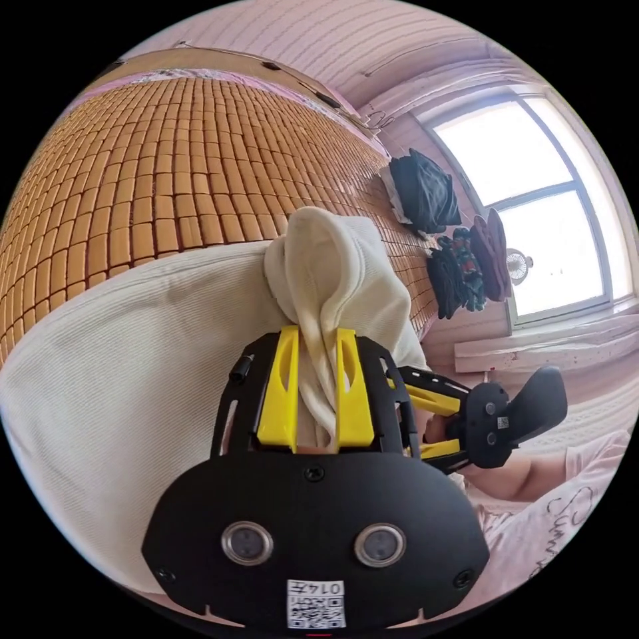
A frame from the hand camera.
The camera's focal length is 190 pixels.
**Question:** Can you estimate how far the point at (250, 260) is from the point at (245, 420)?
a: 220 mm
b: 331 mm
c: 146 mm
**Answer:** c

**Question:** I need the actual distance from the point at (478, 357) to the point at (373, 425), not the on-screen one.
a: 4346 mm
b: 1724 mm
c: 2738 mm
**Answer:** b

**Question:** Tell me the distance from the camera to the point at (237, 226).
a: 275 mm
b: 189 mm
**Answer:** b

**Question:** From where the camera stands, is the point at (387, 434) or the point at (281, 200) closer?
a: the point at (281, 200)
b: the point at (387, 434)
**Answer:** b

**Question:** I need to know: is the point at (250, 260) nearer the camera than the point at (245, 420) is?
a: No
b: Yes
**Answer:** a

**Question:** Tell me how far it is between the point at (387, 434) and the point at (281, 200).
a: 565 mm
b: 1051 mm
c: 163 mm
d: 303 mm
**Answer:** d

